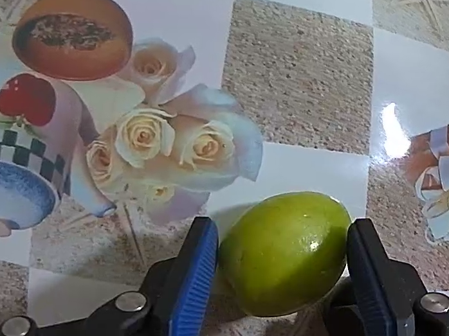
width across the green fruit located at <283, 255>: 0.046 m
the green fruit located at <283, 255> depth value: 0.116 m
